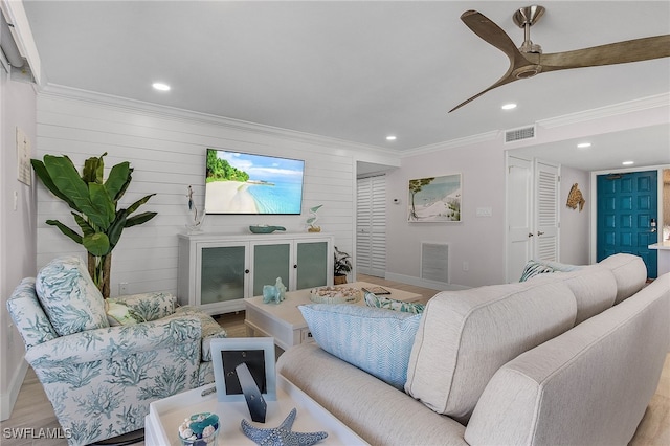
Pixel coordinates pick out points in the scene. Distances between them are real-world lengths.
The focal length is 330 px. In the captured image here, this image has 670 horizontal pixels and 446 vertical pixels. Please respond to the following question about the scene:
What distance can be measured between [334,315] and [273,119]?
3.25 m

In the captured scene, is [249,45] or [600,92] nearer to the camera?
[249,45]

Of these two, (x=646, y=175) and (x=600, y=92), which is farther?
(x=646, y=175)

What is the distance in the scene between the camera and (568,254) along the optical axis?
604 cm

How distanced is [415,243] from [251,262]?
2.91 m

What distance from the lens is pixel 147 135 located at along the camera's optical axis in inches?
137

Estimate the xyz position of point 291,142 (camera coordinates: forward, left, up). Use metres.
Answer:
(4.51, 0.59, 1.09)

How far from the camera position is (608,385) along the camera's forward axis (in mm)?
1025

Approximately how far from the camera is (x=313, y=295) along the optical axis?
107 inches

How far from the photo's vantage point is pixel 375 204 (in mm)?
6391

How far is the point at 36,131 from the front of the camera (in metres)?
2.91

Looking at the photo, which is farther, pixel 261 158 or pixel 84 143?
pixel 261 158

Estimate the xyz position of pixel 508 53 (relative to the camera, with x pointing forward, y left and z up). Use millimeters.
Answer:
(1797, -938, 916)

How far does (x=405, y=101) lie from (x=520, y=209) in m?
2.66

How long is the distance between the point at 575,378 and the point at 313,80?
2644 mm

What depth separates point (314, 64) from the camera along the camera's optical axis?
8.23ft

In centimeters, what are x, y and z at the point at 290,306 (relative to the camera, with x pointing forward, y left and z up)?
(258, 35, -65)

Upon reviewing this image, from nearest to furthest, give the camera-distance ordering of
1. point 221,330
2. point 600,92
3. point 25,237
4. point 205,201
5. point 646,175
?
point 221,330, point 25,237, point 600,92, point 205,201, point 646,175

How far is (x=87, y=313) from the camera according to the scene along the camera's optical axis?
1.50 m

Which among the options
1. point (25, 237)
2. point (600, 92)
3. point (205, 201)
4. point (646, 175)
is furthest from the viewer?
point (646, 175)

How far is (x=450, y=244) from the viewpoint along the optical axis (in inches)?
198

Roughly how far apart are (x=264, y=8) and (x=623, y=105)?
3.55 meters

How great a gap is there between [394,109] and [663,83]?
2.26 metres
